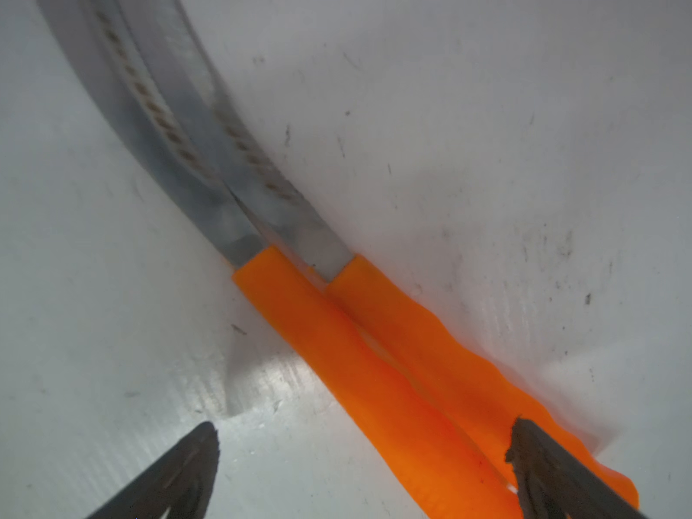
If the hand keeps moving straight where it points, how far until the fingertips are level with the grey-bladed sickle near <88, 27>? Roughly is fine. -> 2 cm
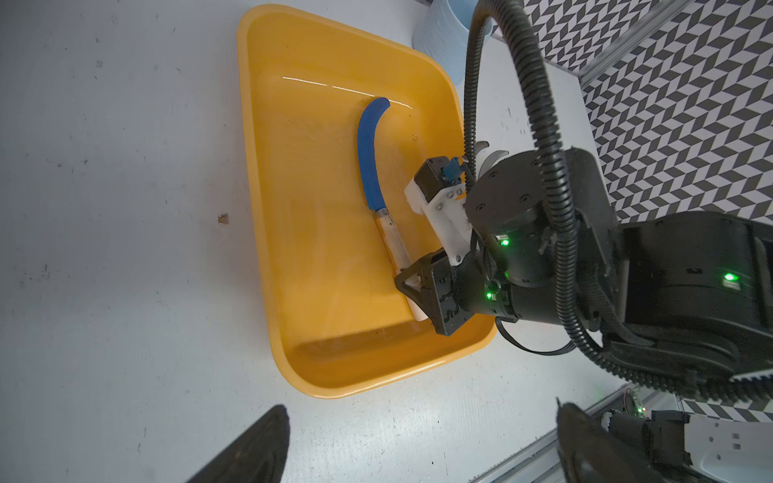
If the hand keeps moving straight where it points, how far until the fingertips are level with the blue blade near <377, 108>? Roughly is fine. -> 34 cm
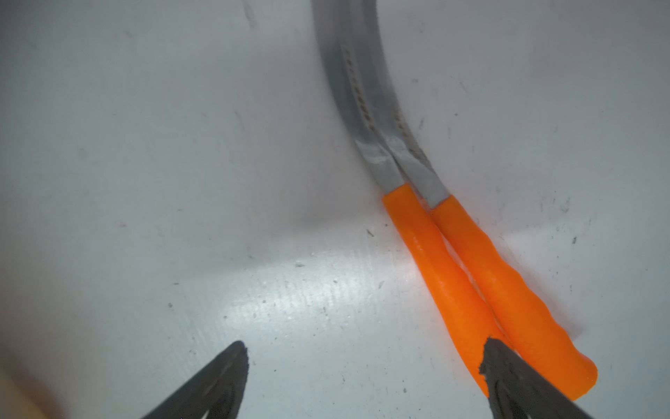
If the hand keeps moving straight where it points, how far until the fingertips are level with the orange-handled sickle near <541, 341>? Roughly is fine. -> 2 cm
